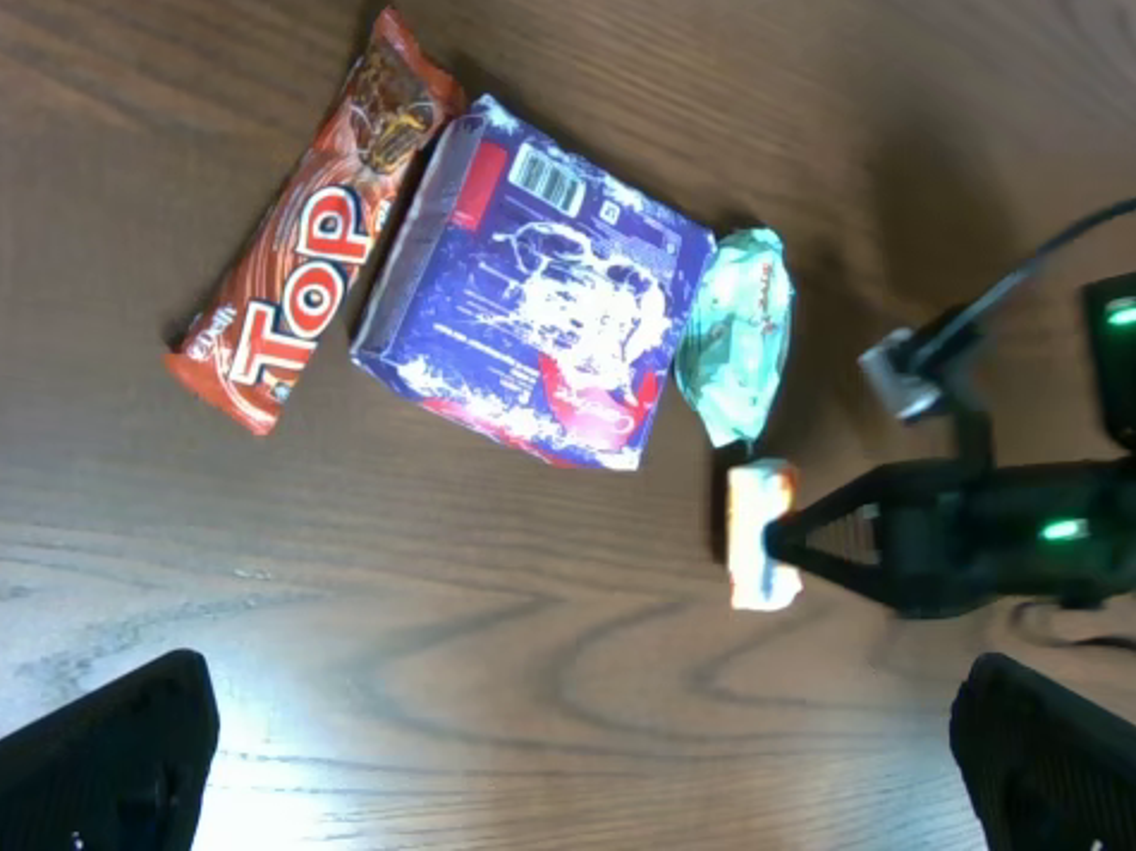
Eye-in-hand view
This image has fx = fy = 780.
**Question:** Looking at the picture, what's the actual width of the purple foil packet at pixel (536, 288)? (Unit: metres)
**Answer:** Somewhere near 0.127 metres.

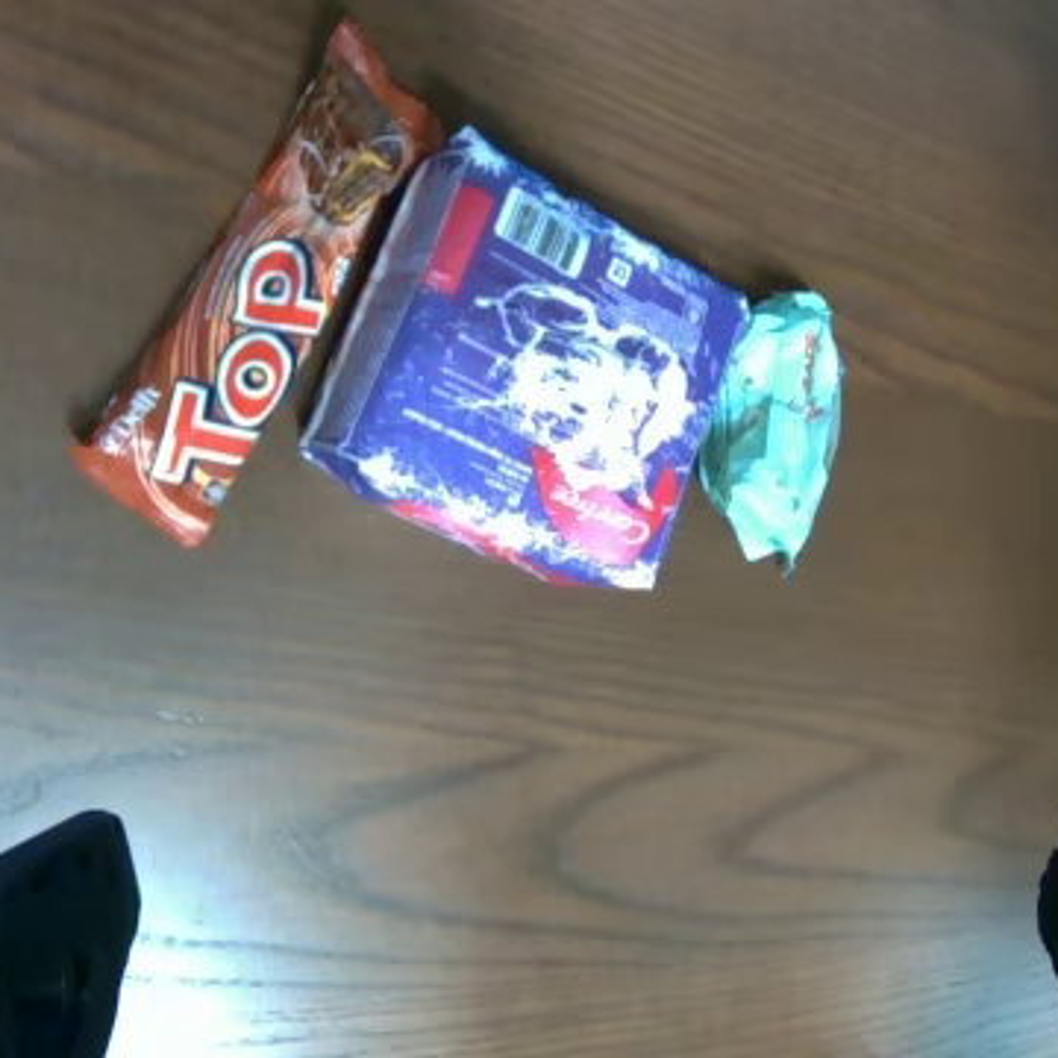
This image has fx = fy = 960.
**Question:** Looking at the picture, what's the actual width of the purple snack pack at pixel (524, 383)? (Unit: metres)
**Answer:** Somewhere near 0.129 metres.

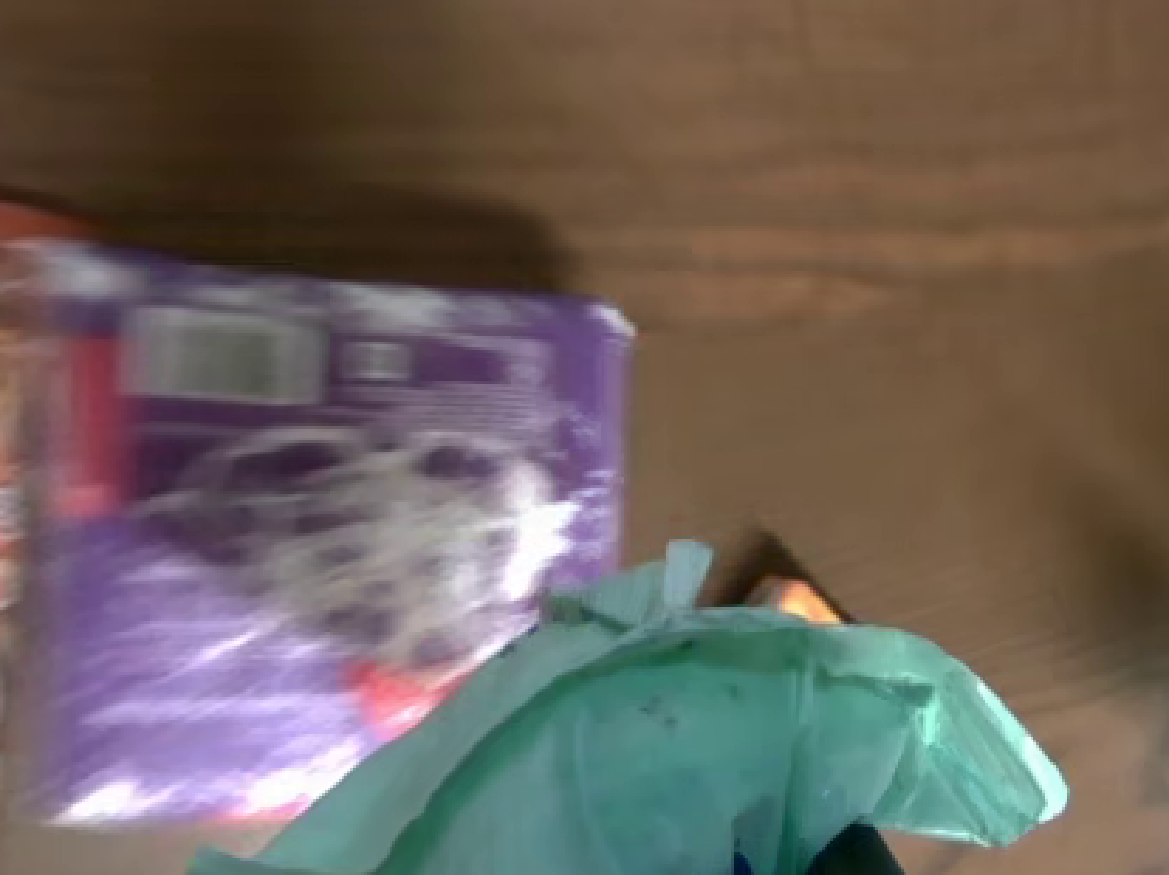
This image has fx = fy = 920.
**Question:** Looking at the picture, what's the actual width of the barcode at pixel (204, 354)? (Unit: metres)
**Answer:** Somewhere near 0.018 metres.

